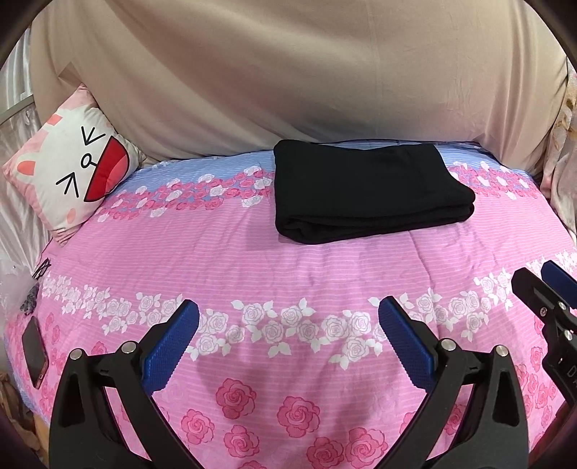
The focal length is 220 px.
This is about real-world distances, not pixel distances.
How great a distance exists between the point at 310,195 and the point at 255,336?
0.564 feet

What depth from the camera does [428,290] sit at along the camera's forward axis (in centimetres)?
20.5

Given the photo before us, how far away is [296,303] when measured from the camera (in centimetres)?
21.8

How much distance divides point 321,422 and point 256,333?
10.5cm

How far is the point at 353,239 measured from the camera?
273 mm

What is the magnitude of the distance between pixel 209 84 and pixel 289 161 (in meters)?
0.23

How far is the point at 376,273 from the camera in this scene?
232 millimetres

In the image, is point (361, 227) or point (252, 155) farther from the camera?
point (252, 155)

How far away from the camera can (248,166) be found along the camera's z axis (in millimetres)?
453

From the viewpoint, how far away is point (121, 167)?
46.4cm

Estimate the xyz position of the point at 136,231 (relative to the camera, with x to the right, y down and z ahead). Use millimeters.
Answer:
(-276, -7, 340)

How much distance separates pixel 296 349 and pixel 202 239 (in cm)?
20.3

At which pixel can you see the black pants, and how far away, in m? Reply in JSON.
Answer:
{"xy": [364, 188], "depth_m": 0.276}

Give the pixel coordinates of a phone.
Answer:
(34, 351)

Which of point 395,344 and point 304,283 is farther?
point 304,283

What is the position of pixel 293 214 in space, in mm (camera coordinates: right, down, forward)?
(6, -23, 245)

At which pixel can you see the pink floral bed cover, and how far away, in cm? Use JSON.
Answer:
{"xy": [252, 259], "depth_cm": 26.8}

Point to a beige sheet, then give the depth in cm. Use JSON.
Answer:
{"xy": [289, 72], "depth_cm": 29.5}

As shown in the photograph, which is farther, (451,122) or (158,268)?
(451,122)

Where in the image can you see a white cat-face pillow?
(77,173)

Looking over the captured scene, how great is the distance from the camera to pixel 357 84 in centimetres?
30.0

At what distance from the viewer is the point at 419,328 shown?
0.247 ft
